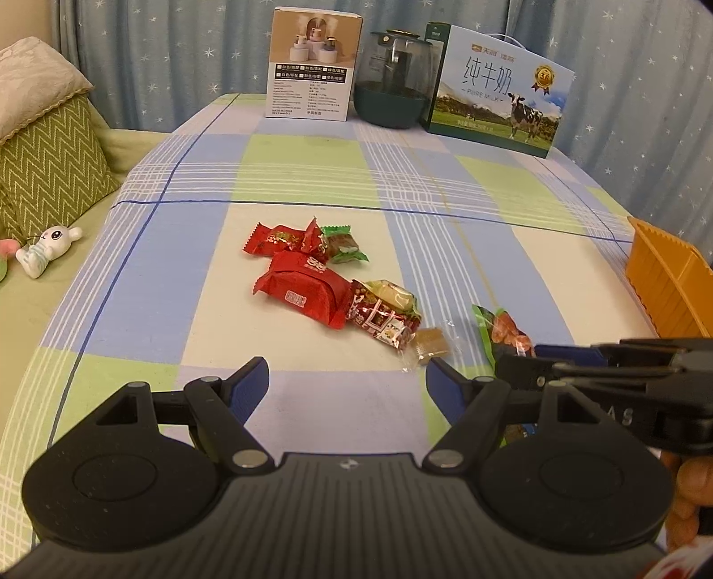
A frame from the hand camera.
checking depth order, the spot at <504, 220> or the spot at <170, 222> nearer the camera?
the spot at <170, 222>
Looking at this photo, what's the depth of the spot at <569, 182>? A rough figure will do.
51 cm
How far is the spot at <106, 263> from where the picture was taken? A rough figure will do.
22 cm
